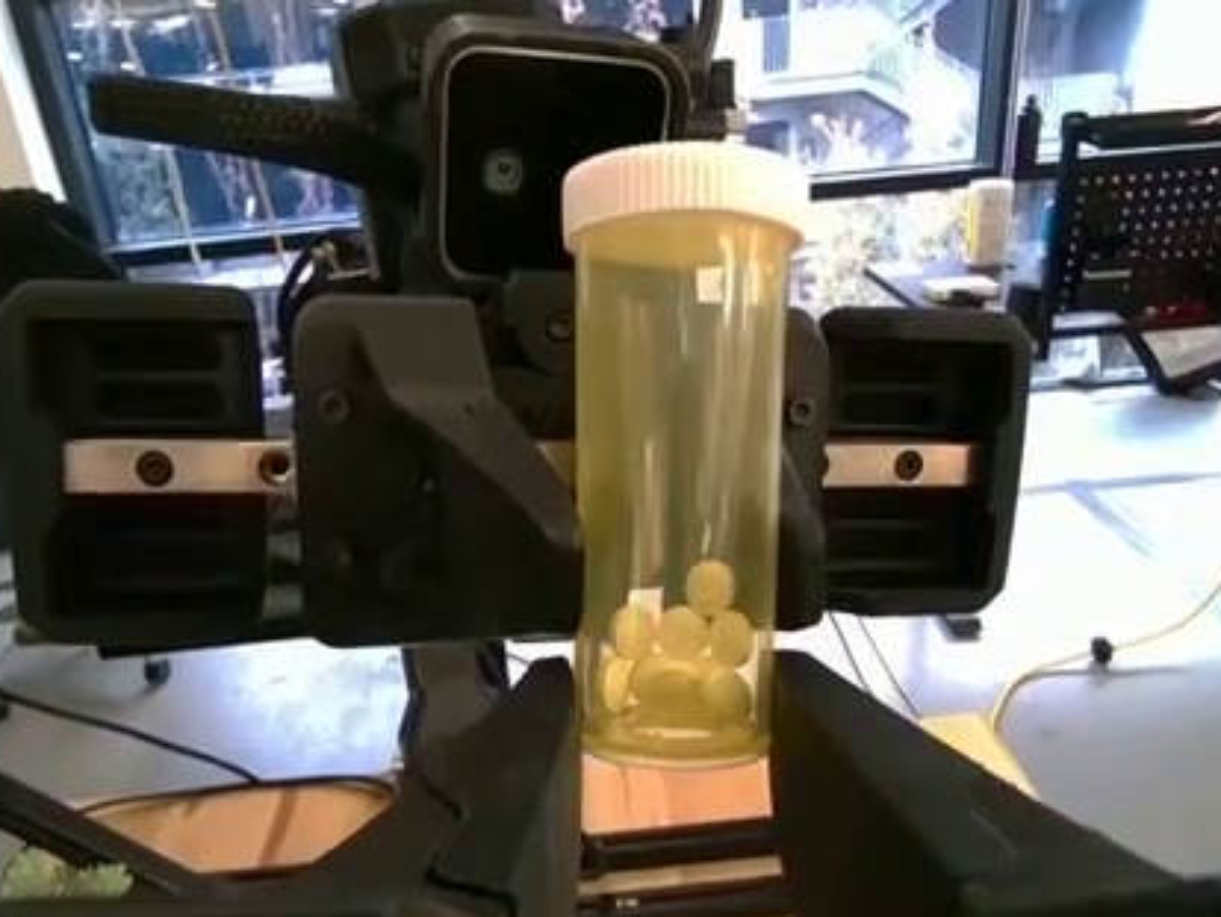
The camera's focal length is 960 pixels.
Input: 0.4 inches: is the yellowish bottle at (682, 210) wider than that? Yes or no?
Output: yes
Input: From the image, estimate how long the yellowish bottle at (682, 210) really is. [inches] Leave out the unit.
Output: 2.6
Input: Where along the depth axis is the yellowish bottle at (682, 210), counting from the camera? [inches] Leave out the unit.
Output: 3.9
